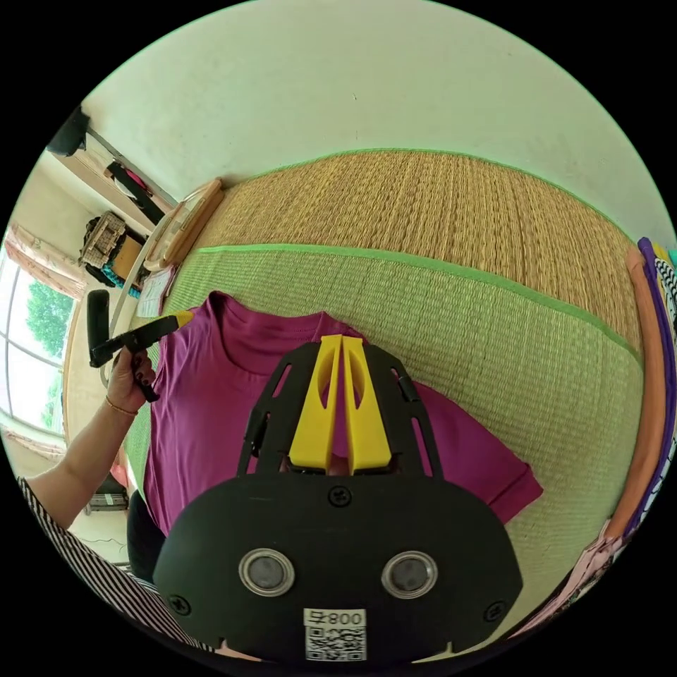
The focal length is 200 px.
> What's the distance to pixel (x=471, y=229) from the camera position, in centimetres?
Measured from the camera, pixel (x=471, y=229) is 21.2 cm away.
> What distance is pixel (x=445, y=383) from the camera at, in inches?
The z-distance from the camera to pixel (x=445, y=383) is 7.4 in.
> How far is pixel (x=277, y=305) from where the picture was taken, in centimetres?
Relative to the camera, pixel (x=277, y=305) sits at a depth of 28.9 cm.
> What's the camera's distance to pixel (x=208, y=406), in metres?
Pixel (x=208, y=406) appears at a camera distance of 0.283 m.
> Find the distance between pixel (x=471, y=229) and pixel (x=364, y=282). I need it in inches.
The actual distance between pixel (x=471, y=229) and pixel (x=364, y=282) is close to 6.8 in.
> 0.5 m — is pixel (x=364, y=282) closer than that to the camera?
yes
